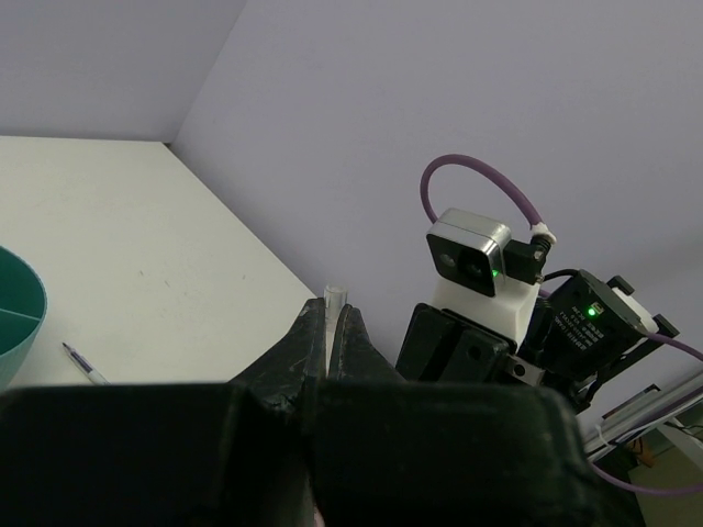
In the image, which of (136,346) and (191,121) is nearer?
(136,346)

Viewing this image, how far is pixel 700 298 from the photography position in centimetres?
63.7

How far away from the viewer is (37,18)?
557 millimetres

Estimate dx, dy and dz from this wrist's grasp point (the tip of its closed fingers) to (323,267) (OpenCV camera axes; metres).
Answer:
(-0.050, -0.017, 0.719)

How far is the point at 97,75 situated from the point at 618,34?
78.8cm

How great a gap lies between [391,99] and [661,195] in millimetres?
445

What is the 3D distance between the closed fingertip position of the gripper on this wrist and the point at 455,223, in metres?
0.115

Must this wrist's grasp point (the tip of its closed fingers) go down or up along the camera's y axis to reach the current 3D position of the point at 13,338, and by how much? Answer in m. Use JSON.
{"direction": "down", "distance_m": 0.043}

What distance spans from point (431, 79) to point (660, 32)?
12.53 inches

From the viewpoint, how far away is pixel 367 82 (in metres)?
0.755

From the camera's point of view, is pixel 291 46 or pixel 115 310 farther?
pixel 291 46

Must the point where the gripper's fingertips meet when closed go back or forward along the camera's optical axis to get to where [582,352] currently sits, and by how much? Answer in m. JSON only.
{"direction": "forward", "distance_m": 0.116}

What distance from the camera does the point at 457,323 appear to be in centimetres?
24.0

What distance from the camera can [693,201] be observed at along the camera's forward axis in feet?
2.006

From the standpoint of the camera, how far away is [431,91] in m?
0.718

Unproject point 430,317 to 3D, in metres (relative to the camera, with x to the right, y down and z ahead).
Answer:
(0.044, 0.028, 0.245)

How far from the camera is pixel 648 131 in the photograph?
0.614m

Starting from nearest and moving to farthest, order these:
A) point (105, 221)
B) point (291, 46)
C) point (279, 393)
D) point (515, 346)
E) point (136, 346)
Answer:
1. point (279, 393)
2. point (515, 346)
3. point (136, 346)
4. point (105, 221)
5. point (291, 46)

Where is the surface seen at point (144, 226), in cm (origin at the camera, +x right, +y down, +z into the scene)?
(-32.6, -6.4, 67.5)

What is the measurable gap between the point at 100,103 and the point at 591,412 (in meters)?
1.010

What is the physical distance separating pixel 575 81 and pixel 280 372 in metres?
0.715

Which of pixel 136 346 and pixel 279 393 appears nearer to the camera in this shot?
pixel 279 393

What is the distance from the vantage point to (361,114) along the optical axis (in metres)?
0.771

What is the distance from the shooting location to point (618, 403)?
741mm

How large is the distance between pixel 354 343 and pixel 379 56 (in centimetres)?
74.0

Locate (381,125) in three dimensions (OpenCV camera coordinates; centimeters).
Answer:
(5.3, -25.1, 76.2)

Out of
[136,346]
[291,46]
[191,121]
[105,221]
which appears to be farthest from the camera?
[191,121]
